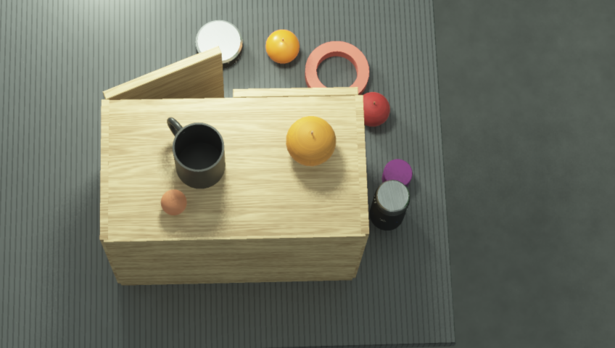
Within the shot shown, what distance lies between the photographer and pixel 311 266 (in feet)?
7.740

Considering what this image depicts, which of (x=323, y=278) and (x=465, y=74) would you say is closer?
(x=323, y=278)

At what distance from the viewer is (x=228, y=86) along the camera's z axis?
2.565 m

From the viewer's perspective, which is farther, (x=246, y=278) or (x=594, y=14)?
(x=594, y=14)

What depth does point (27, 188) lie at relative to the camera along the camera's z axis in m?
2.495

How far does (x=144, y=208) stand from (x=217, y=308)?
1.104 feet

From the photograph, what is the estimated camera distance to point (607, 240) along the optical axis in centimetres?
341.7

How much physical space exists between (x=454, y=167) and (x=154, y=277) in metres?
1.241

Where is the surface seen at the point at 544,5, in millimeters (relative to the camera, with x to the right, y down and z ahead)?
(602, -429, 3594)

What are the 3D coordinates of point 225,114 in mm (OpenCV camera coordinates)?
(-130, -94, 2227)

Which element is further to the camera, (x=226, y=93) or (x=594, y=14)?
(x=594, y=14)

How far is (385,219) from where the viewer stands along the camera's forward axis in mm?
2423

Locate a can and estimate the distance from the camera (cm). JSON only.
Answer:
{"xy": [223, 38], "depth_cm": 255.5}

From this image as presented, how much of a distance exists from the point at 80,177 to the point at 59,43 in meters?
0.262

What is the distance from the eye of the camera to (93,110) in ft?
8.340

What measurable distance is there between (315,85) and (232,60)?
156 millimetres

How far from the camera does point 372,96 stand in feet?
8.246

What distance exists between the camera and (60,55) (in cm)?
257.1
